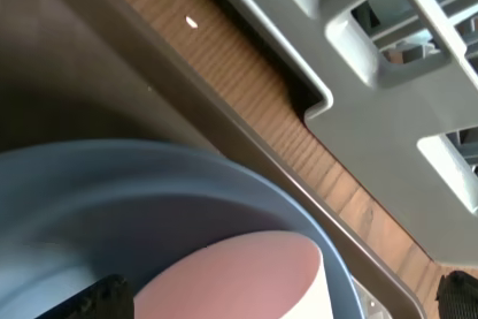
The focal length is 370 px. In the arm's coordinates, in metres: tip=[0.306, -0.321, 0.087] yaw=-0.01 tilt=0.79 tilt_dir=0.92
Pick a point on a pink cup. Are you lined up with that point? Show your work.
Pink cup: pixel (229, 291)
Going straight down, the gripper lands at: (194, 262)
Offset right in the picture ≈ 0.006 m
Offset up in the picture ≈ -0.008 m
Picture right, in the arm's axes = (cos(yaw), sin(yaw)) = (cos(-0.01), sin(-0.01)) = (1.000, -0.010)
Picture up, in the arm's axes = (-sin(yaw), cos(yaw)) = (0.010, 1.000)
Move = offset right × picture right + offset up × picture up = 0.006 × (1.000, -0.010) + (-0.008) × (0.010, 1.000) = (0.006, -0.008) m
New position = tip + move = (0.306, -0.321) + (0.006, -0.008) = (0.312, -0.329) m
Distance to move = √(0.006² + (-0.008)²) = 0.010 m
Lined up (within 0.02 m)? 0.010 < 0.02, so yes
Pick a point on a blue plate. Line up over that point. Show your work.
Blue plate: pixel (29, 218)
Going straight down, the gripper lands at: (194, 262)
Offset right in the picture ≈ -0.058 m
Offset up in the picture ≈ 0.017 m
Picture right, in the arm's axes = (cos(yaw), sin(yaw)) = (cos(-0.01), sin(-0.01)) = (1.000, -0.010)
Picture up, in the arm's axes = (-sin(yaw), cos(yaw)) = (0.010, 1.000)
Move = offset right × picture right + offset up × picture up = -0.058 × (1.000, -0.010) + 0.017 × (0.010, 1.000) = (-0.058, 0.018) m
New position = tip + move = (0.306, -0.321) + (-0.058, 0.018) = (0.248, -0.303) m
Distance to move = √((-0.058)² + 0.018²) = 0.061 m
Already lined up (within 0.02 m)? 0.061 ≥ 0.02, so no
